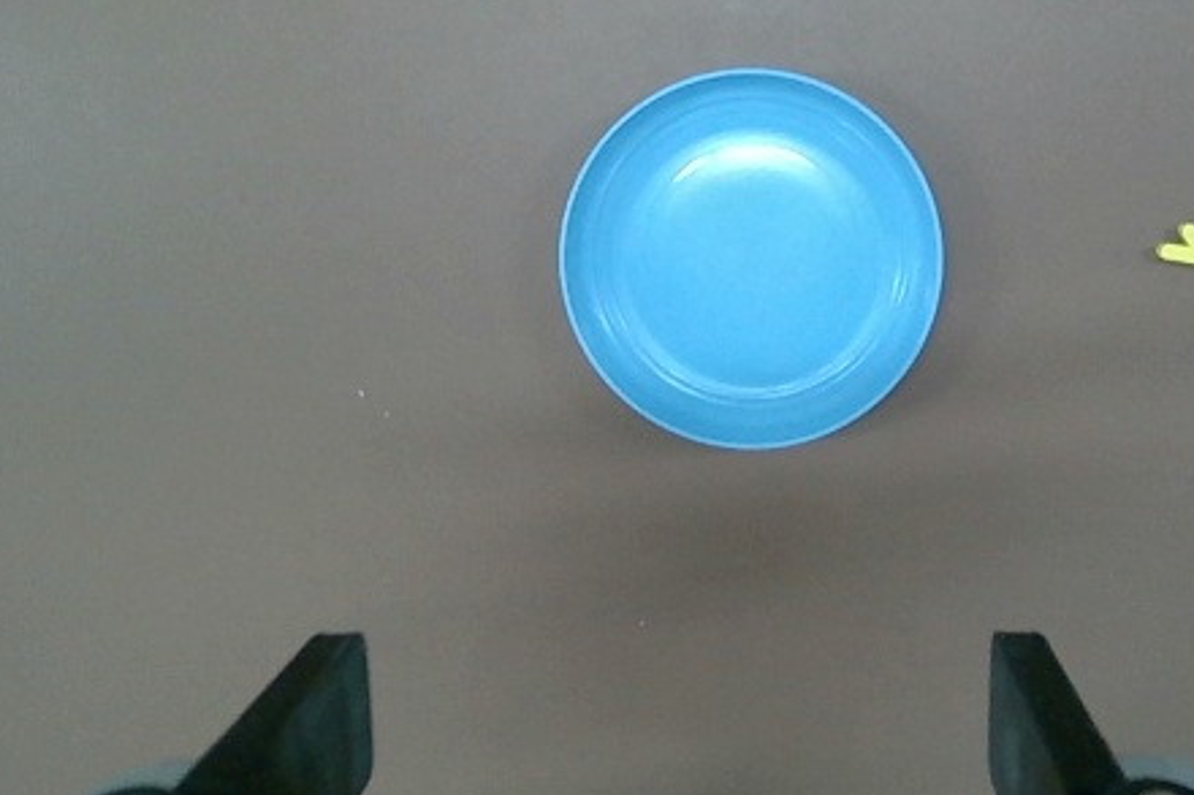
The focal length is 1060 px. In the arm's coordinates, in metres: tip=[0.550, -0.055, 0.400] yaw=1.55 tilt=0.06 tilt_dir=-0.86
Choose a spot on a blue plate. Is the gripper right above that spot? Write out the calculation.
Blue plate: pixel (753, 259)
Going straight down, the gripper lands at: (765, 277)
Error right in the image ≈ -0.007 m
Error up in the image ≈ 0.011 m
Image right, in the arm's axes = (cos(yaw), sin(yaw)) = (cos(1.55), sin(1.55)) = (0.021, 1.000)
Image up, in the arm's axes = (-sin(yaw), cos(yaw)) = (-1.000, 0.021)
Move = error right · image right + error up · image up = -0.007 · (0.021, 1.000) + 0.011 · (-1.000, 0.021) = (-0.011, -0.007) m
Target = tip + move = (0.550, -0.055) + (-0.011, -0.007) = (0.539, -0.062) m
Distance to move = √((-0.011)² + (-0.007)²) = 0.013 m
Lined up (within 0.02 m)? 0.013 < 0.02, so yes
